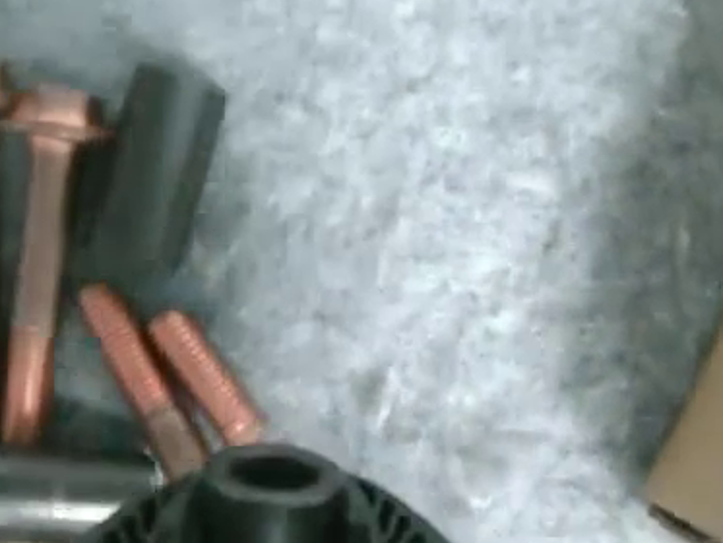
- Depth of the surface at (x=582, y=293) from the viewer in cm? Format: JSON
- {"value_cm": 16.4}
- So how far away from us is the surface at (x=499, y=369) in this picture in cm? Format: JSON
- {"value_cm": 16.4}
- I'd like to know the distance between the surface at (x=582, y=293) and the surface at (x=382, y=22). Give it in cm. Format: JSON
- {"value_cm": 6.2}
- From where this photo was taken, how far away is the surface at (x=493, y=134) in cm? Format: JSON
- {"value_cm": 16.5}
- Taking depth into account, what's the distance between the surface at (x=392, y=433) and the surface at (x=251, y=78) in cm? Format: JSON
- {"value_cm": 7.1}
